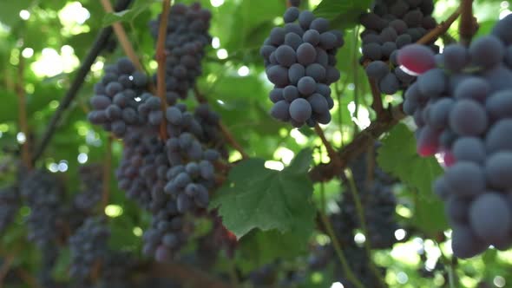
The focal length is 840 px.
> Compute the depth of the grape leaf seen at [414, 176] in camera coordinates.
Roughly 80.7 cm from the viewpoint.
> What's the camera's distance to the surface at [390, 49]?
That's 64.2 cm.
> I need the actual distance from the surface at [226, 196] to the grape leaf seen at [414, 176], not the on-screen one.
Straight line: 18.9 cm.
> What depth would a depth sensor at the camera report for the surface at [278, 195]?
Somewhere near 74.3 cm.
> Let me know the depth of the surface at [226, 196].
Somewhere near 74.4 cm.
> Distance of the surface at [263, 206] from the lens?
73.1 cm, roughly.
